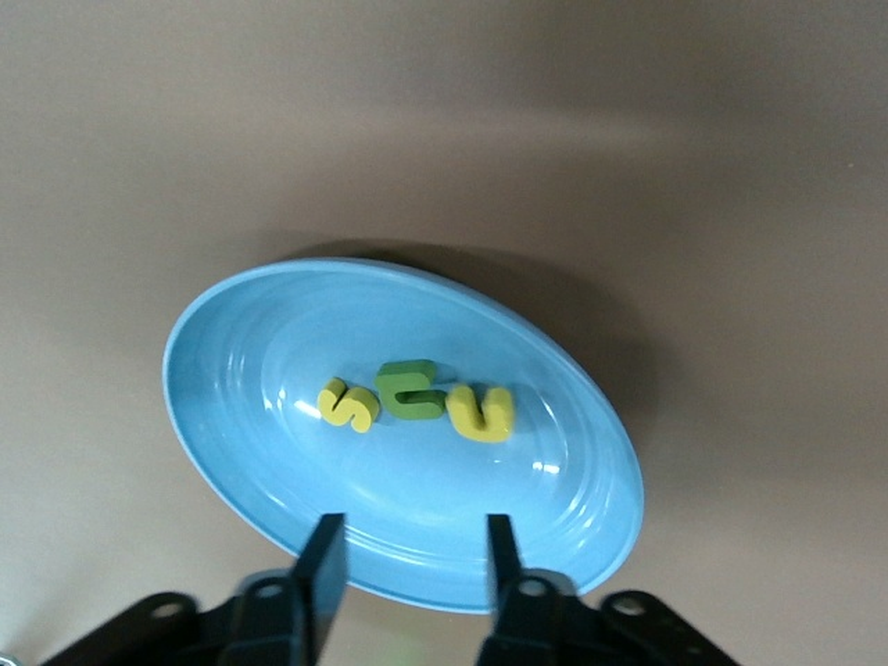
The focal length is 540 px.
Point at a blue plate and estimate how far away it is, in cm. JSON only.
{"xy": [254, 350], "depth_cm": 21.5}
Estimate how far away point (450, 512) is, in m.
0.246
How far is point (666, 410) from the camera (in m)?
0.190
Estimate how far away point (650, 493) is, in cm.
21.6
